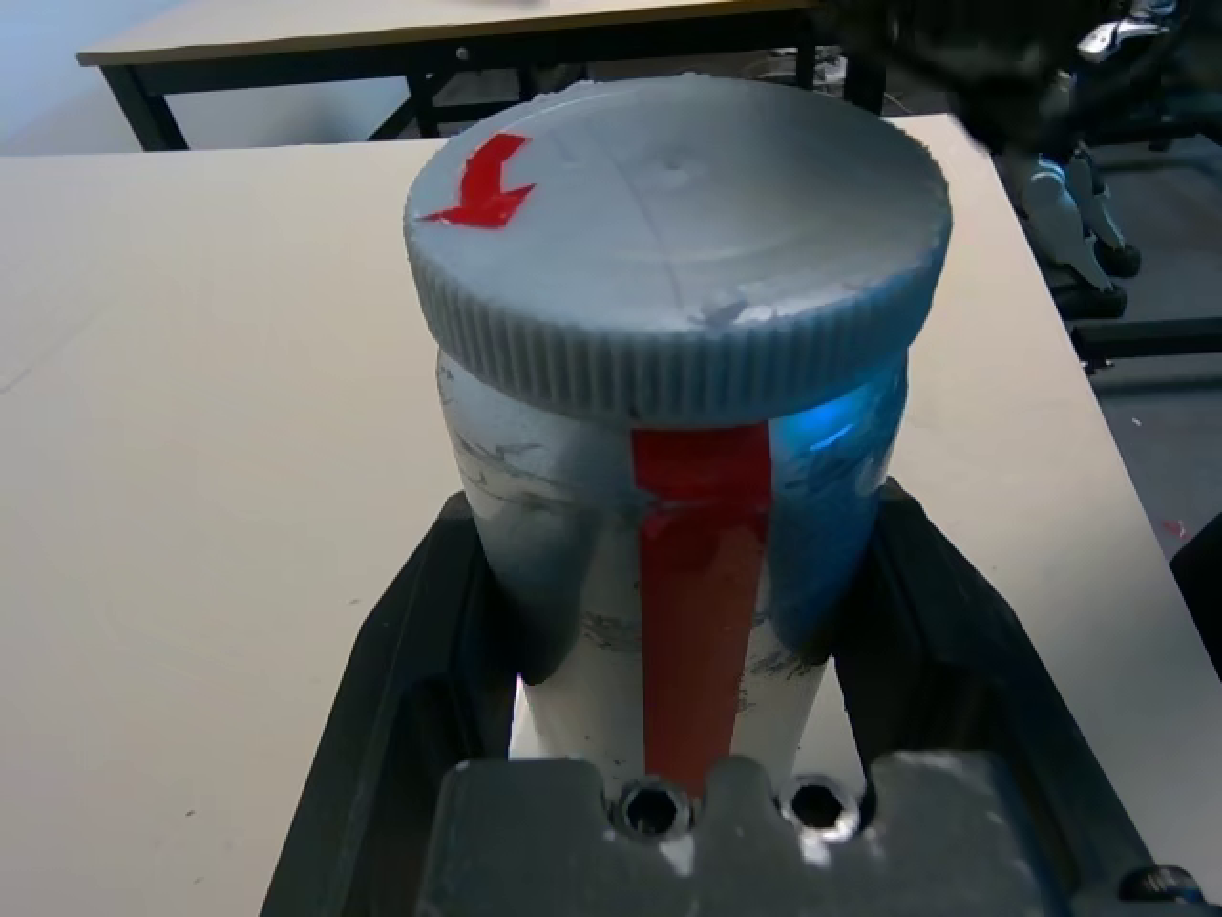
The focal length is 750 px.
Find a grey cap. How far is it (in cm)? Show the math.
Position in the image: (680, 249)
Edges: (409, 251), (944, 251)
Size in pixels = 944 − 409 = 535 px
Actual size ≈ 5.3 cm
Depth = focal length × actual size ÷ size in pixels = 750 × 5.3 ÷ 535 = 7.4 cm
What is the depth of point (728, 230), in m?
0.076
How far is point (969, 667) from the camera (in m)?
0.082
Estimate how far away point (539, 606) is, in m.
0.100
